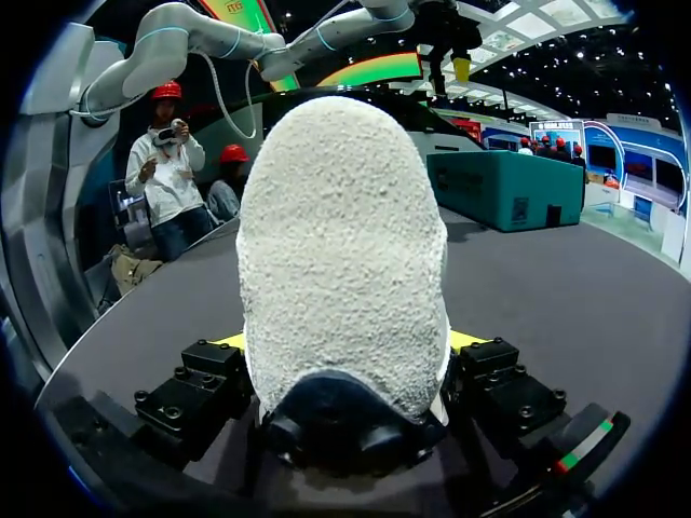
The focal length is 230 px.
Depth estimate for pixel (236,172), please. Tell me briefly.
Around 1.619 metres.

What's the range from the camera to pixel (368,381)? Tell me briefly.
I'd say 0.046 metres.

I want the one farther from the camera, pixel (470,332) or pixel (463,92). Tell me briefly.
That's pixel (463,92).

